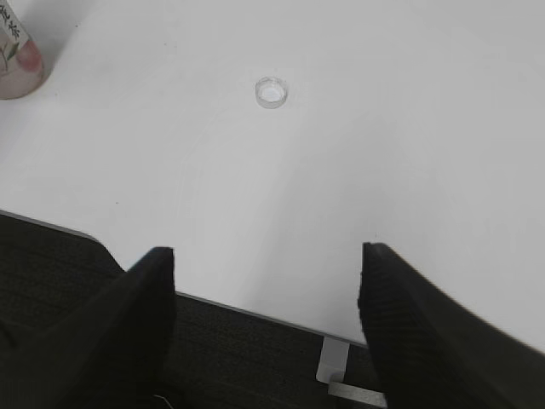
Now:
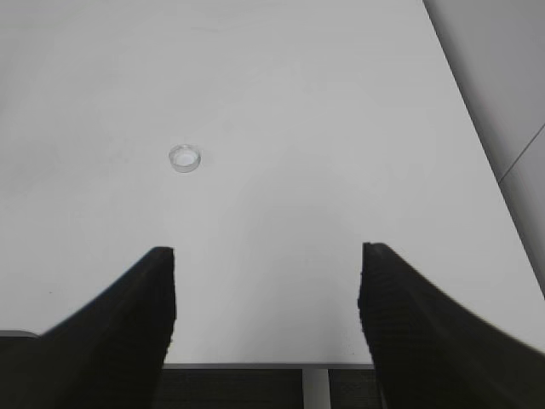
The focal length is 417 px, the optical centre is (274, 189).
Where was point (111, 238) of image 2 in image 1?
[183, 163]
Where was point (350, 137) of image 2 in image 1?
[460, 106]
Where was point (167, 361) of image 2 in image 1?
[216, 301]
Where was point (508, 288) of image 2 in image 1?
out of view
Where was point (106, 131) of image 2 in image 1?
[196, 46]
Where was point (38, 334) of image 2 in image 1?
[101, 243]
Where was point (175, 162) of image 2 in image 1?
[261, 95]
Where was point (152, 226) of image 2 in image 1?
[225, 160]
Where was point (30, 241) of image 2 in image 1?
[106, 148]
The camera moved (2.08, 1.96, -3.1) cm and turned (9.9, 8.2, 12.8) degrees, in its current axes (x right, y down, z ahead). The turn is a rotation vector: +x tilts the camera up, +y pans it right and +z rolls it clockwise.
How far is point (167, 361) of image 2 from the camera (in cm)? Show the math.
Same point in image 1: (216, 301)
Lens distortion: small
Without the rotation = (216, 301) rotated by (-9.9, -8.2, -12.8) degrees = (185, 405)
Disparity in y = 405 − 361 = 44 px
Pixels from centre = 405 − 189 = 216 px
Depth = (focal length × move down − pixels from centre × move ahead) / disparity = (417 × 1.96 − 216 × (-3.1)) / 44 = (817.32 − (-669.6)) / 44 = 1486.92 / 44 = 33.8 cm
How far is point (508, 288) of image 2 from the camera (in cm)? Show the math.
Same point in image 1: out of view, so can't triangulate
Depth ≈ 38.1 cm
